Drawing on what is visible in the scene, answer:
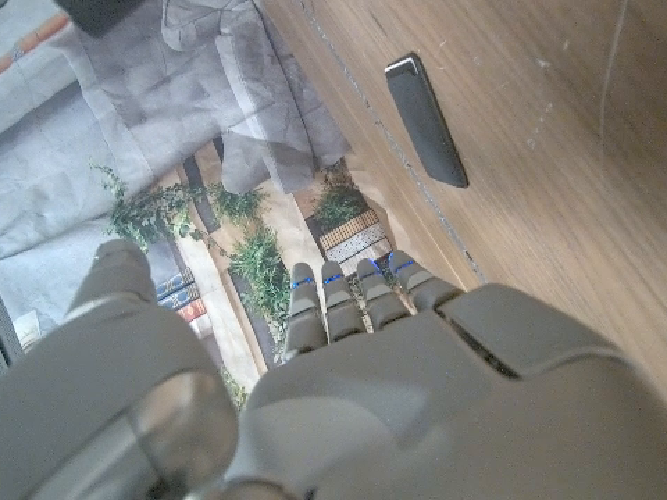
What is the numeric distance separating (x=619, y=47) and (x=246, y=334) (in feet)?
2.01

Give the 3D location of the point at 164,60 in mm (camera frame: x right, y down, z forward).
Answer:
(-376, -388, 711)

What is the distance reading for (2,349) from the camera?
116.5 centimetres

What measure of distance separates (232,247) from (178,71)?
1.296 feet

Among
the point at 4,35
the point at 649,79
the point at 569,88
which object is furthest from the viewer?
the point at 4,35

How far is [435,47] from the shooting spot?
6.97 inches

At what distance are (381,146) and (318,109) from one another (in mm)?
298

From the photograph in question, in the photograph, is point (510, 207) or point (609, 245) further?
point (510, 207)

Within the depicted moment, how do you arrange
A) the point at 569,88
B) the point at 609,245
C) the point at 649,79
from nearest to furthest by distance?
the point at 649,79 < the point at 569,88 < the point at 609,245

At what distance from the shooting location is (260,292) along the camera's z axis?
0.62m

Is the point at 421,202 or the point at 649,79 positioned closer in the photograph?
the point at 649,79

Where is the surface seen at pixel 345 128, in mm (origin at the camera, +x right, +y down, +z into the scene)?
(22, -203, 573)

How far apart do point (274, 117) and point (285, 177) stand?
140 millimetres

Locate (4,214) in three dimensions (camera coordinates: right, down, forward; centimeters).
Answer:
(-75.6, -7.4, 73.4)

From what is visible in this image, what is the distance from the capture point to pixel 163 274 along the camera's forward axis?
0.65m

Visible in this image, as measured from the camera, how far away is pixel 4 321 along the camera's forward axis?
46.48 inches

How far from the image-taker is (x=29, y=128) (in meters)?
0.73

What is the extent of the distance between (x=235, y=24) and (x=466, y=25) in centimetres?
71.4

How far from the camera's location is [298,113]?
666mm

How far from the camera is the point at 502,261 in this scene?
0.25 m

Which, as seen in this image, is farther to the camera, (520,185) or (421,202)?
(421,202)

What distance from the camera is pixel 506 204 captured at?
7.79 inches

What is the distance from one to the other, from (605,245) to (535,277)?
81 mm
